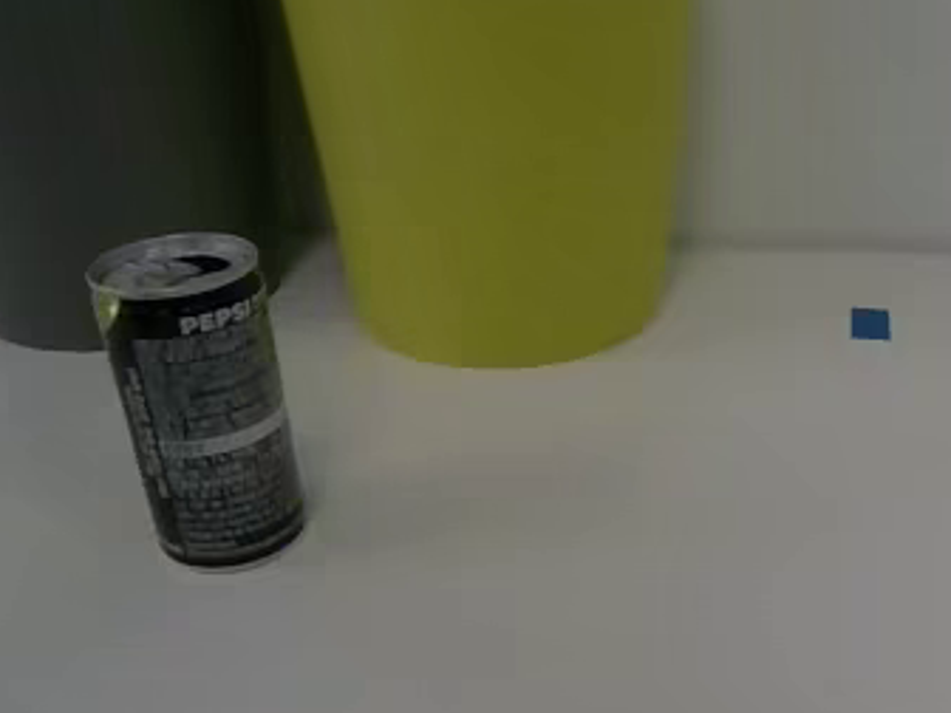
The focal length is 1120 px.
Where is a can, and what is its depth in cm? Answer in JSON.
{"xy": [188, 343], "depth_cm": 33.7}
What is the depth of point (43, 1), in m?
0.450
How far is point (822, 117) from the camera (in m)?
0.600
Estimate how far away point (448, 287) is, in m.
0.497
